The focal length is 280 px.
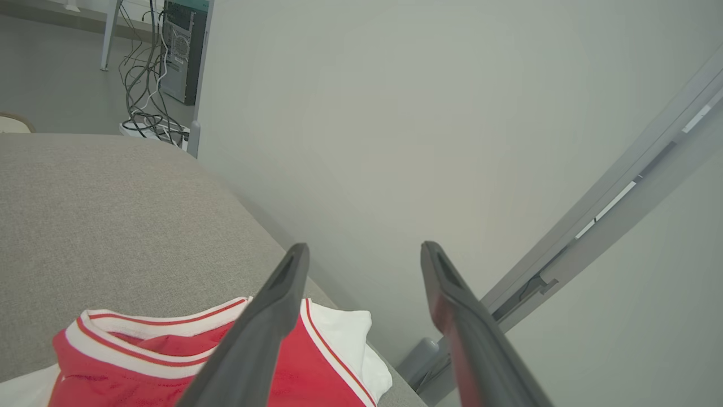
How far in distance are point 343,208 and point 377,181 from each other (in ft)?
0.347

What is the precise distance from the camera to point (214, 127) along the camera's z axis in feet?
2.721

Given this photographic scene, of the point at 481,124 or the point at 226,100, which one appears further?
the point at 226,100

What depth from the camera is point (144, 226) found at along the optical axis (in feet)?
1.119

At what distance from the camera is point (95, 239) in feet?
0.977

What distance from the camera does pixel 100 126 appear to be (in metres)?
1.135

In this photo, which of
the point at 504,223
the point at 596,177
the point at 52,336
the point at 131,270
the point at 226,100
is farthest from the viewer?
the point at 226,100

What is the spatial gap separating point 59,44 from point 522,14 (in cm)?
180.5

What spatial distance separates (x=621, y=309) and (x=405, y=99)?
45.7 centimetres

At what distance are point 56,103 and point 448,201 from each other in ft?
5.069

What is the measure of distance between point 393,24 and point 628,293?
0.547 meters

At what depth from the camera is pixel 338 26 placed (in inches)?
20.73

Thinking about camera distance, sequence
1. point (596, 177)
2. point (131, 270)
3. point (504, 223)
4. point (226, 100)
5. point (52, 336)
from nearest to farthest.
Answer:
1. point (52, 336)
2. point (131, 270)
3. point (596, 177)
4. point (504, 223)
5. point (226, 100)

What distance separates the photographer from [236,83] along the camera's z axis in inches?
28.62

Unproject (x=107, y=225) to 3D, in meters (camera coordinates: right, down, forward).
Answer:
(-0.299, -0.001, 0.319)

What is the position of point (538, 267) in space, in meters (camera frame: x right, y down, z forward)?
(0.272, 0.064, 0.425)

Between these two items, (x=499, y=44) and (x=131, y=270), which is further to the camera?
(x=499, y=44)

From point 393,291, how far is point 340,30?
52.3cm

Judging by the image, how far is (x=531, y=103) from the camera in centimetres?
39.0

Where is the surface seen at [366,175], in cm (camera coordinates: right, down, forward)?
(1.0, -10.1, 55.7)

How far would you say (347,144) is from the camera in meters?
0.570

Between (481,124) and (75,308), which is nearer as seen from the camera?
(75,308)

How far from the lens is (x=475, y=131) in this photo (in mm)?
437
